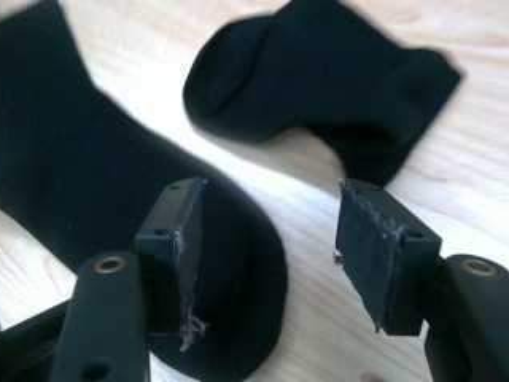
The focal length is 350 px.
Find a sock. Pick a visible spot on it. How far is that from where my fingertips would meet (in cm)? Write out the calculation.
Where the fingertips would meet: at (263, 210), depth ≈ 11.2 cm
Sock: at (299, 67), depth ≈ 17.9 cm
Forward = object depth − fingertip depth = 17.9 − 11.2 = 6.7 cm
Right of the fingertips ≈ 2.4 cm
Down from the fingertips ≈ -7.0 cm
Total distance = √(forward² + right² + down²) = √(6.7² + 2.4² + (-7.0)²) = 10.0 cm
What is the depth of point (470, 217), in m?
0.152
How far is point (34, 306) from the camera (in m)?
0.160
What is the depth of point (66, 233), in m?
0.171
